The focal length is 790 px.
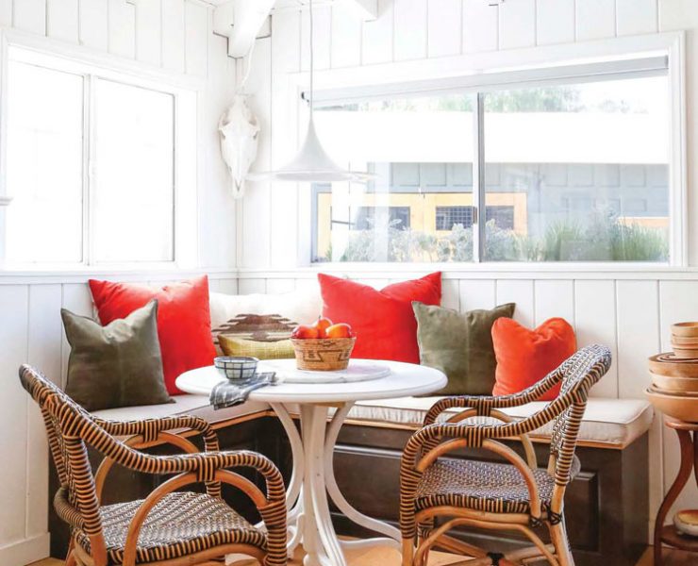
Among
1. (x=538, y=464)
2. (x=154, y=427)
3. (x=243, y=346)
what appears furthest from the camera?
(x=243, y=346)

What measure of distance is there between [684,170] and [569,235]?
589 millimetres

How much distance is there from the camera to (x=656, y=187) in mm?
3570

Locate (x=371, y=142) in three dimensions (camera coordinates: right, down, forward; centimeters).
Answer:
(12, -75, 422)

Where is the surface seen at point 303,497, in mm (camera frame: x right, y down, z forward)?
(-160, 752, 2752)

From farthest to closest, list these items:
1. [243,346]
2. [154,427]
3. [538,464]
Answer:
[243,346] → [538,464] → [154,427]

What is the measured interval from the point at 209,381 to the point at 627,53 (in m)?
2.39

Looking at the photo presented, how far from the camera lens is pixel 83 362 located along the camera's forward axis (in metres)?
3.10

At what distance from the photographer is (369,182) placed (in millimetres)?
4254

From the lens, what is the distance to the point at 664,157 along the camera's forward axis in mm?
3557

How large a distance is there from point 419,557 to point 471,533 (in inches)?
39.9

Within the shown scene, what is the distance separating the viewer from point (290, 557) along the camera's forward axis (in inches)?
117

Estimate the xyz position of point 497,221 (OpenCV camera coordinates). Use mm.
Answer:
(738, -307, 3904)

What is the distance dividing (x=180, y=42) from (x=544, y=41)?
71.8 inches

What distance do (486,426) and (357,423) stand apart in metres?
1.24

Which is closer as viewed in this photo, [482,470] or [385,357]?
[482,470]

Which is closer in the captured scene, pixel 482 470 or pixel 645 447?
pixel 482 470

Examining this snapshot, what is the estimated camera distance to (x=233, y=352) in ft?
12.1

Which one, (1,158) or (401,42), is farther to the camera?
(401,42)

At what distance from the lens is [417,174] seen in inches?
161

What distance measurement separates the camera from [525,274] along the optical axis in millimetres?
3701

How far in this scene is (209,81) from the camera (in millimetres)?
4246

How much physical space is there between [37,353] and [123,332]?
0.36 meters
